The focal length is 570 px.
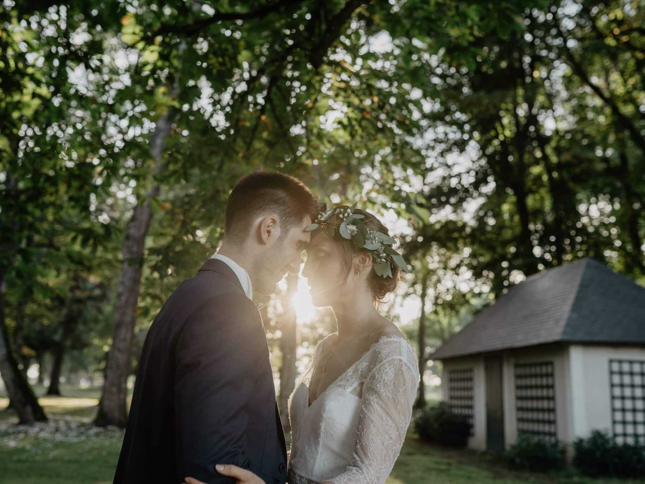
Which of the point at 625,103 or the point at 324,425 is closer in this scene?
the point at 324,425

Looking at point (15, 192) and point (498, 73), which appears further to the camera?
point (498, 73)

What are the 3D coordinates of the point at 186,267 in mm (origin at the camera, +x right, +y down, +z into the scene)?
(-2007, 379, 8319)

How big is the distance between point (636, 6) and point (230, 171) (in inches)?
855

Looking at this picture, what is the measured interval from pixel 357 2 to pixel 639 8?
69.0 ft

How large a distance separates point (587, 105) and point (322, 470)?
2861 centimetres

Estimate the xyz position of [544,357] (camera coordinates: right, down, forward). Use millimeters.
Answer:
(6975, 3641, 18043)

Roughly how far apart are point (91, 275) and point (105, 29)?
2482 centimetres

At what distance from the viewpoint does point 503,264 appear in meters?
26.7

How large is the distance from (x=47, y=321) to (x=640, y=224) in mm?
34560

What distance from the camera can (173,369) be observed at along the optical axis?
2472 millimetres

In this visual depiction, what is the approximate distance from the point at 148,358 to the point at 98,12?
5.57m

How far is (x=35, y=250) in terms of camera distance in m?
7.65

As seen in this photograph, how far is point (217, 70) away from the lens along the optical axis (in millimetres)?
7463

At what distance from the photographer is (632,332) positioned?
16608mm

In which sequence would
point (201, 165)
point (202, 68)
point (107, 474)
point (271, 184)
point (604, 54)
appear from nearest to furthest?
point (271, 184) → point (202, 68) → point (201, 165) → point (107, 474) → point (604, 54)

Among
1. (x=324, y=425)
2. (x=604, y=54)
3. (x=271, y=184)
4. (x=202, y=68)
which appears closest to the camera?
(x=271, y=184)

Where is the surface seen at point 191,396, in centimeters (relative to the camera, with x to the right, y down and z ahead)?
(-52, 61, 224)

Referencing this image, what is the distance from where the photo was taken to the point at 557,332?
16743 mm

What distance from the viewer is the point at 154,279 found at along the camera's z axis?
9121 mm

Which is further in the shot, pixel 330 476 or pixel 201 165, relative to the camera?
pixel 201 165

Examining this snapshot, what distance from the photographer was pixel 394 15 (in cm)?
713

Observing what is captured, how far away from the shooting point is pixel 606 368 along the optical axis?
54.6 feet
